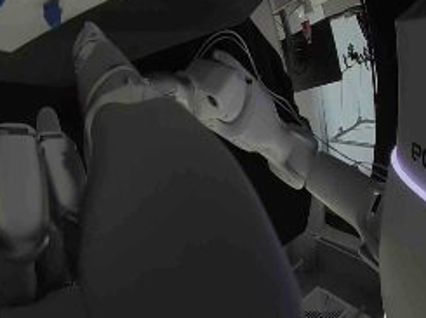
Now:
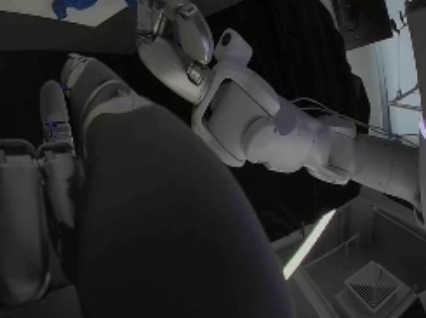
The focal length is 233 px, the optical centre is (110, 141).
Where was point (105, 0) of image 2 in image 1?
[10, 16]
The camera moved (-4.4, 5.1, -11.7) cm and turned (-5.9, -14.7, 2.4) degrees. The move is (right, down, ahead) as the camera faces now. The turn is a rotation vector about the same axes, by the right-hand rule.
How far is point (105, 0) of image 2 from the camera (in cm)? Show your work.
In image 1: (10, 16)
Lens distortion: too large to triangulate
Depth ~ 37.7 cm
